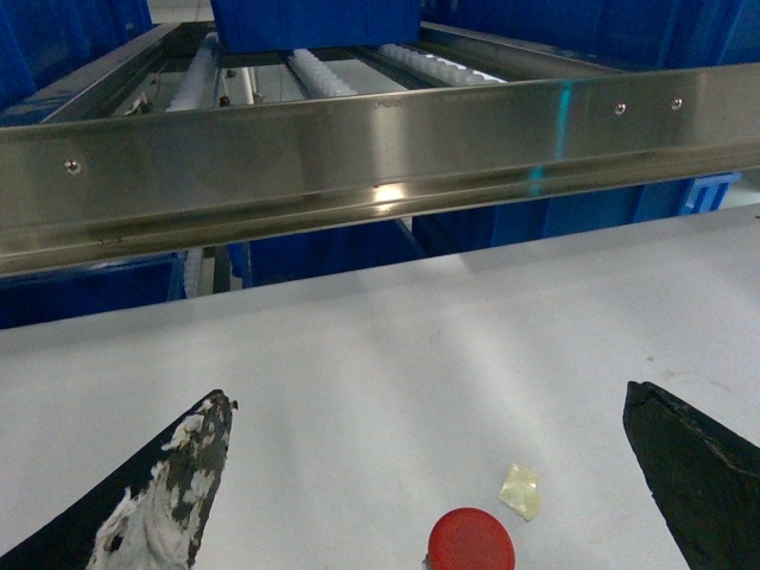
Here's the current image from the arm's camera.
The red cap: lateral and vertical shift needed to align the TCP (centimeters)? Round it. Tell me briefly.
Slide 3 cm to the right and 13 cm down.
Estimate how much forward motion is left before the fingertips draw even with the red cap. Measure in centimeters. Round it. Tell me briefly.
Roughly 5 cm.
